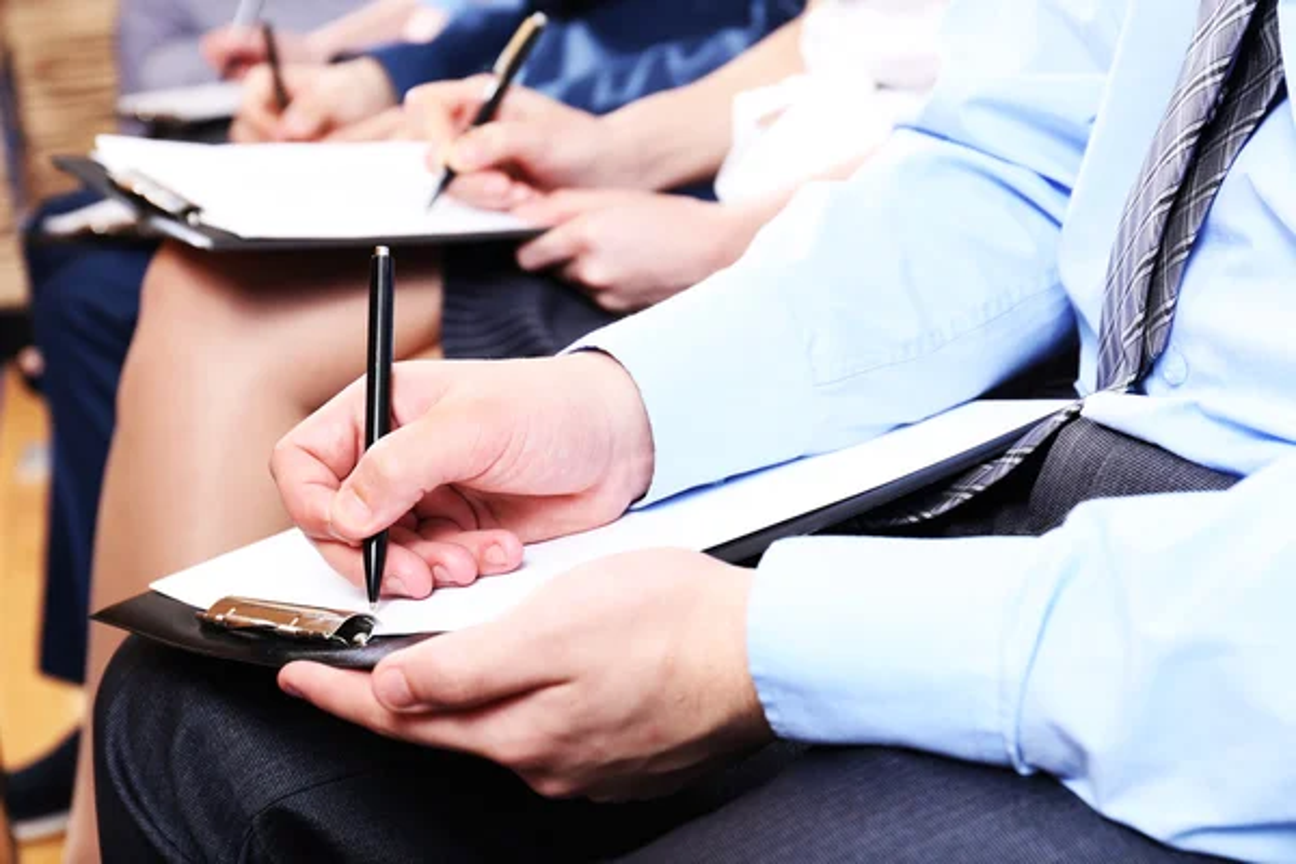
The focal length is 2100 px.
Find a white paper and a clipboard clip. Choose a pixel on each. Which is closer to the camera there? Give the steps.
White paper: at (633, 532), depth ≈ 79.1 cm
Clipboard clip: at (290, 621), depth ≈ 71.1 cm
Compare the depths: 71.1 < 79.1
Answer: clipboard clip
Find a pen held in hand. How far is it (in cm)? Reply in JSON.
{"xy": [379, 389], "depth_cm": 76.1}
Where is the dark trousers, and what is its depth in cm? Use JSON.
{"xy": [78, 409], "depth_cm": 135.5}
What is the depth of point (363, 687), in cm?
69.1
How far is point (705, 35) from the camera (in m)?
1.335
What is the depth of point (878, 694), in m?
0.676
